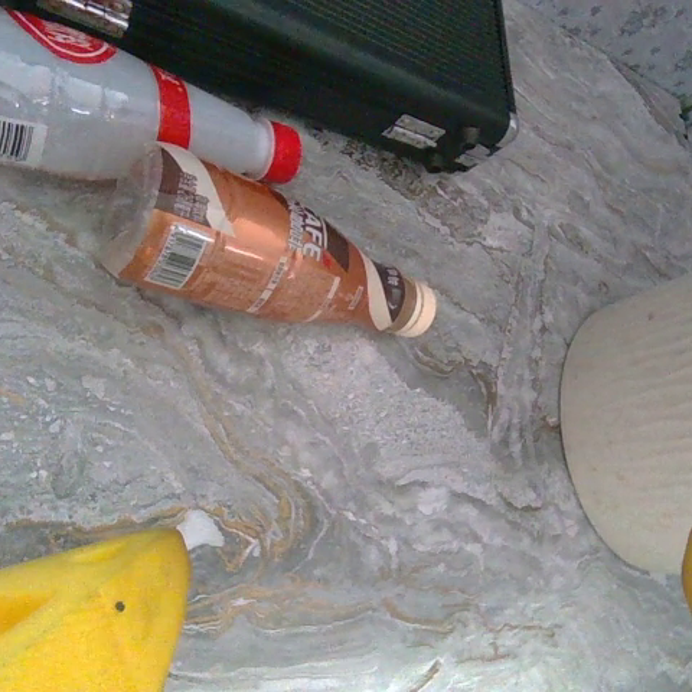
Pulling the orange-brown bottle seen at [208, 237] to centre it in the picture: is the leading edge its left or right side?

right

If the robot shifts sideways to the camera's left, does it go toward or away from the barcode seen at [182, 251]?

toward

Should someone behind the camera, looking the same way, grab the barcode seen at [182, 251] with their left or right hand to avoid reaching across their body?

left

